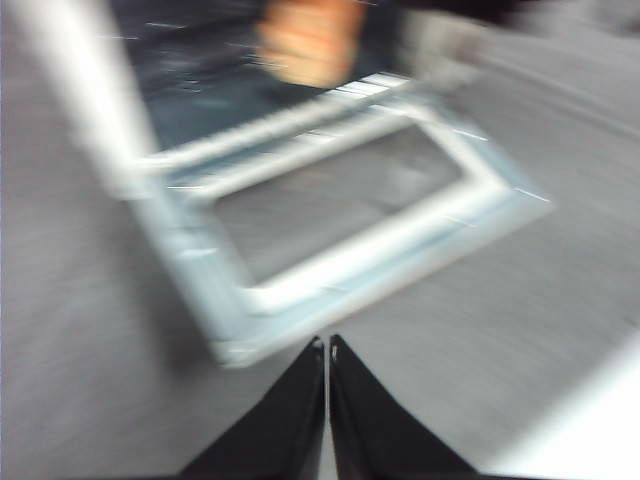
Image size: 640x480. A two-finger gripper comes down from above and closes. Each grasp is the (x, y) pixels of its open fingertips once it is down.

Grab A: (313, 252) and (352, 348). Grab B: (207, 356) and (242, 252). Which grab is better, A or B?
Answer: A

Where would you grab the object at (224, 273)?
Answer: [[275, 383], [292, 269]]

